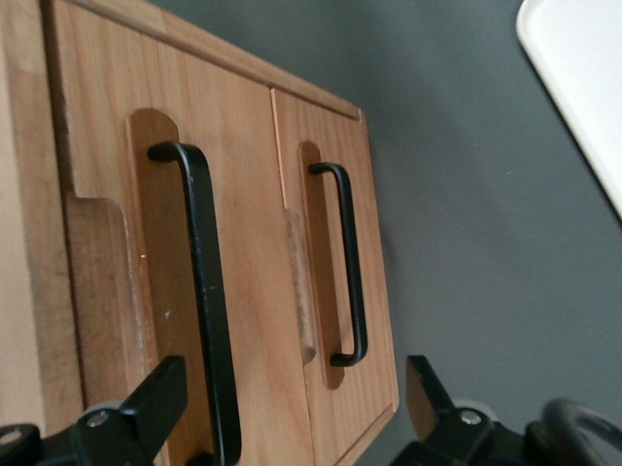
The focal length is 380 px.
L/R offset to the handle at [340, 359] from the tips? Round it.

Best guess: 3cm to the right.

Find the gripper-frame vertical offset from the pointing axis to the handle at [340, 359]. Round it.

You'd move 7cm down.

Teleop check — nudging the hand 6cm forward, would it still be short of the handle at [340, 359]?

yes

